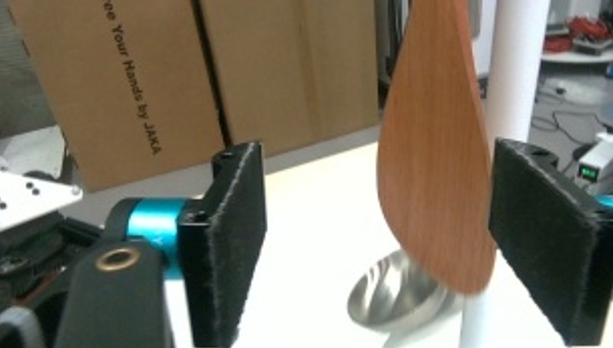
What distance separates pixel x=589, y=109 from the camera?
1: 84.8 inches
2: 182.8 inches
3: 124.5 inches
Answer: 1
the camera and pixel x=427, y=190 less than 4 inches apart?
1: No
2: Yes
Answer: 1
I need to know which is nearer the camera, pixel x=344, y=153 or pixel x=336, y=292.
1: pixel x=344, y=153
2: pixel x=336, y=292
Answer: 2
Tell me how far it is between pixel x=344, y=153 and pixel x=589, y=109.
1: 40.7 inches
2: 29.1 inches
3: 57.0 inches
4: 79.8 inches
Answer: 4
